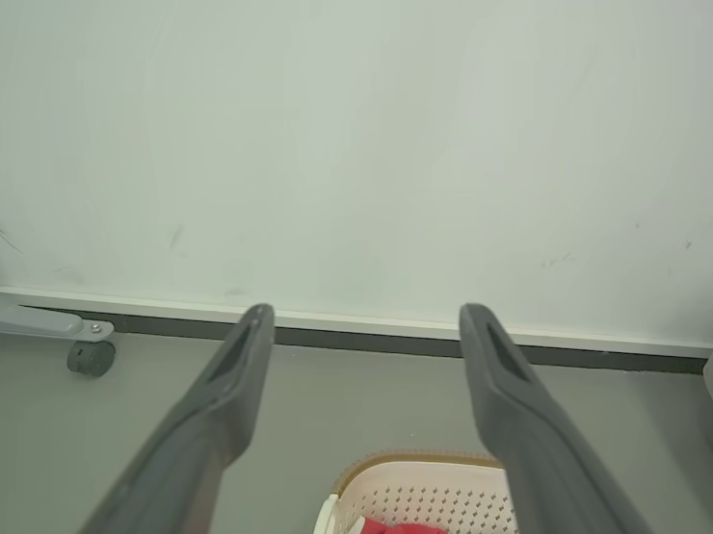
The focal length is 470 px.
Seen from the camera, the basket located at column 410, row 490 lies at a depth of 482 mm.
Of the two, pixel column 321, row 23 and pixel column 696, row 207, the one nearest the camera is pixel column 321, row 23.
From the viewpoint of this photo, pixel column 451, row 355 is 794 mm away.
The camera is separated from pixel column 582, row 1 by 540 mm.
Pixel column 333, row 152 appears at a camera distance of 631 mm.
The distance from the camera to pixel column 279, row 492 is 565 mm.
